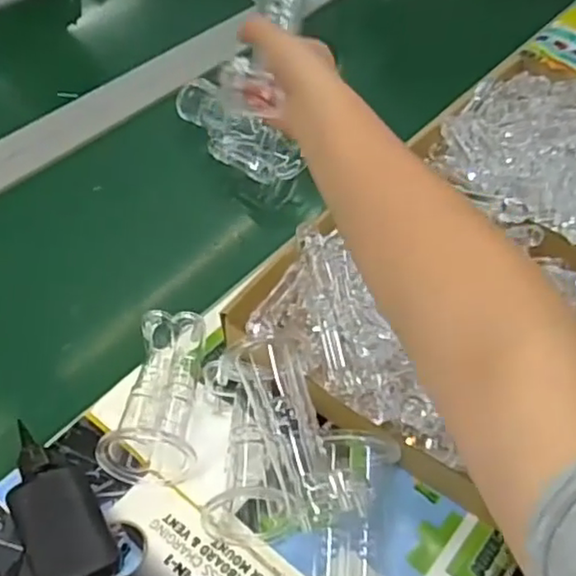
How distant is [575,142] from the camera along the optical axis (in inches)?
27.61

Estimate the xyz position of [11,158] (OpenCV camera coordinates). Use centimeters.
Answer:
(-34.5, -16.2, 80.6)

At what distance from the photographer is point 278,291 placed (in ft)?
1.865

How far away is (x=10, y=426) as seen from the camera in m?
0.901

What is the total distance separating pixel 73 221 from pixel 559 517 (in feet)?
2.583

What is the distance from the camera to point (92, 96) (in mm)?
864

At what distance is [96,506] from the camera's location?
0.466m

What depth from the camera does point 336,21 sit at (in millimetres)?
1071

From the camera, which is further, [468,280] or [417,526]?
[417,526]

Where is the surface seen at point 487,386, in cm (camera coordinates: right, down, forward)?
(9.2, 4.6, 29.1)

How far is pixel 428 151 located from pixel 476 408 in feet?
1.555

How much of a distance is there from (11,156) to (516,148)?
0.604 metres

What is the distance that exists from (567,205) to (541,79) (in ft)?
0.841

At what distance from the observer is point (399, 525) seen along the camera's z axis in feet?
1.537

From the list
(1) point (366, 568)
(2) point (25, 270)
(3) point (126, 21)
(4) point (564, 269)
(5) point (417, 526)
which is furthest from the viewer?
(3) point (126, 21)

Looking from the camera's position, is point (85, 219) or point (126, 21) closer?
point (85, 219)

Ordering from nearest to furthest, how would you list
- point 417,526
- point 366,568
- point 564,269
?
point 366,568 < point 417,526 < point 564,269

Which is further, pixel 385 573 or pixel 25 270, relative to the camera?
pixel 25 270

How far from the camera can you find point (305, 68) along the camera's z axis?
1.481 ft

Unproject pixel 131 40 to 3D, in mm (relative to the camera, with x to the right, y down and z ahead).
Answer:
(-341, -540, 1416)

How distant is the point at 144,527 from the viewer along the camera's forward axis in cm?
46.4

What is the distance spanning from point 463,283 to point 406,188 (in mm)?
73

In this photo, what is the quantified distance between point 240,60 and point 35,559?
392mm
